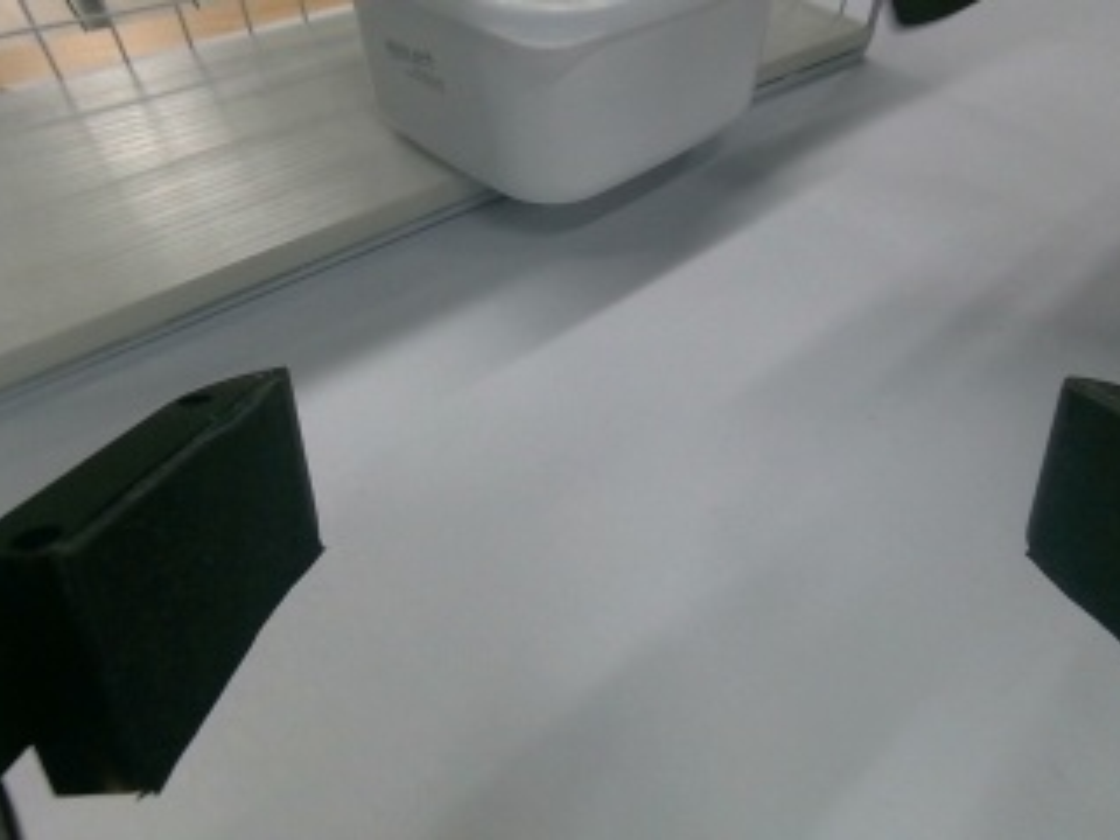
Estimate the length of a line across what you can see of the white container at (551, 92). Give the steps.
Real span ≈ 12.6 cm
Opposite edges: (379, 101), (747, 101)
Apparent span = 747 − 379 = 368 px
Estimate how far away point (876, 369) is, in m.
0.222
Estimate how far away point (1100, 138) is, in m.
0.323
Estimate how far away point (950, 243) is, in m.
0.266
